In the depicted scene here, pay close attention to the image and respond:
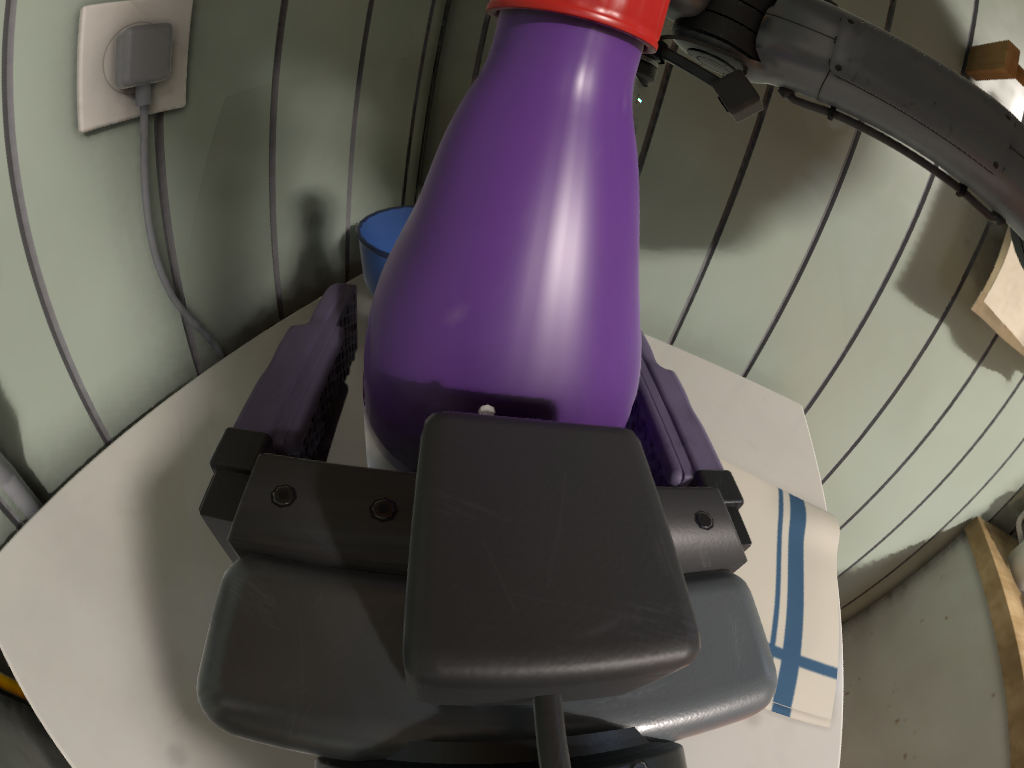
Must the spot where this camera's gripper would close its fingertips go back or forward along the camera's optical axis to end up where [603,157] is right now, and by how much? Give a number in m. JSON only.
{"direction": "back", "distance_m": 0.090}

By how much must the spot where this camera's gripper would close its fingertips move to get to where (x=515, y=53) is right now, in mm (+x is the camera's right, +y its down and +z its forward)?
(11, -40, -96)

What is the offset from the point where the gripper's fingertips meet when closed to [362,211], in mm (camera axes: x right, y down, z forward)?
(-168, -187, 301)

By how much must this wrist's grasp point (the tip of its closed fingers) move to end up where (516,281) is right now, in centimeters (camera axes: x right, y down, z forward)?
(1.1, 0.2, -8.7)

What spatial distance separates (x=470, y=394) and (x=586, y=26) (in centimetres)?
7.0

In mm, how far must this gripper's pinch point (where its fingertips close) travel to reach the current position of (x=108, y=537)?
264

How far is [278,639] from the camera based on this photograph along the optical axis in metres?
0.045

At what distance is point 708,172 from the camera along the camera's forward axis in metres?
0.398

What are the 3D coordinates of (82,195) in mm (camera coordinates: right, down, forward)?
(-276, -121, 151)

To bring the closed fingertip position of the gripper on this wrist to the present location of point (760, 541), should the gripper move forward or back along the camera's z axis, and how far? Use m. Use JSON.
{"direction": "forward", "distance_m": 0.112}

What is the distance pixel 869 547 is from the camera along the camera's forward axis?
55.3 cm

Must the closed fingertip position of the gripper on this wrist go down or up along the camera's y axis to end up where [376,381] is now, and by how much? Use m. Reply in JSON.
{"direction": "down", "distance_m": 0.019}

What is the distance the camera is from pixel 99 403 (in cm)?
21.8

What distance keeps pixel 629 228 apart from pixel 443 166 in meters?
0.037

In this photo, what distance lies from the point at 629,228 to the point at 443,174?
3.6 cm

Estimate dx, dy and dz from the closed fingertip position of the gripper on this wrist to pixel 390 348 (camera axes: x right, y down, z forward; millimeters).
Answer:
(-13, 13, -77)

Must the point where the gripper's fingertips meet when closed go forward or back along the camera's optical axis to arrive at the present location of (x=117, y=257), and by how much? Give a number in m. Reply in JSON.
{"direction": "forward", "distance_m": 0.042}

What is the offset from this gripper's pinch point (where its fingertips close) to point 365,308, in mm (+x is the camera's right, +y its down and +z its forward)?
(-137, -56, 249)

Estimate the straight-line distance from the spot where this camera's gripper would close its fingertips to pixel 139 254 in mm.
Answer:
280

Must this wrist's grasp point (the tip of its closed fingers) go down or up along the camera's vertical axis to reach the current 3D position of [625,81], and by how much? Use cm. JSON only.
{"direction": "up", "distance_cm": 3.8}
